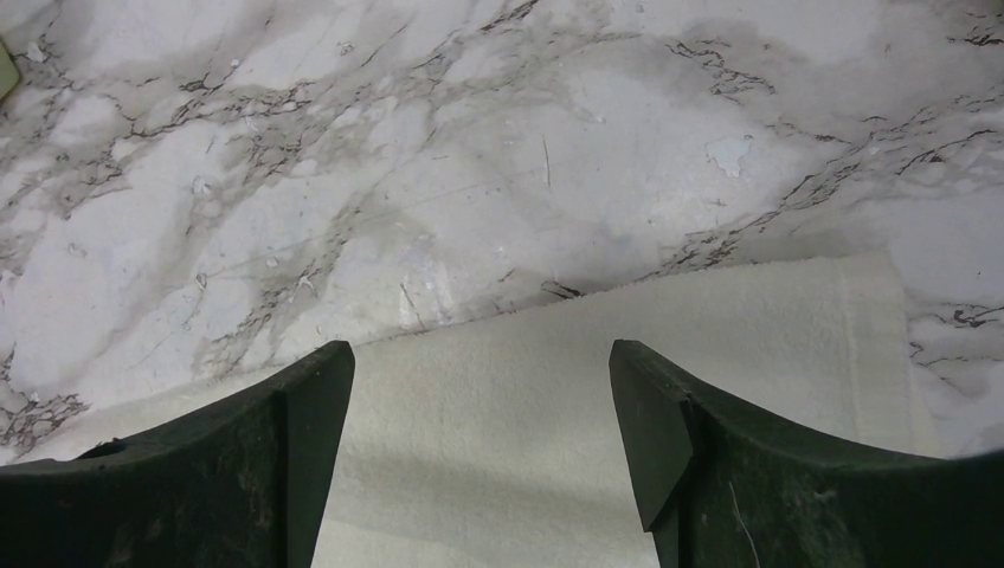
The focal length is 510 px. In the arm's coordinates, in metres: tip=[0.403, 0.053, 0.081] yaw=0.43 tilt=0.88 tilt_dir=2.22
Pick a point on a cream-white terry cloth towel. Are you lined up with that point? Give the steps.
Cream-white terry cloth towel: at (482, 482)
Where the gripper would land if it went straight down: (528, 327)
Error right in the image ≈ -0.021 m
Error up in the image ≈ -0.069 m
Image right, in the arm's axes = (cos(yaw), sin(yaw)) = (cos(0.43), sin(0.43)) = (0.909, 0.417)
Image up, in the arm's axes = (-sin(yaw), cos(yaw)) = (-0.417, 0.909)
Move = error right × image right + error up × image up = -0.021 × (0.909, 0.417) + (-0.069) × (-0.417, 0.909) = (0.010, -0.071) m
Target = tip + move = (0.403, 0.053) + (0.010, -0.071) = (0.413, -0.018) m
Distance to move = √(0.010² + (-0.071)²) = 0.072 m
Lined up (within 0.02 m)? 0.072 ≥ 0.02, so no
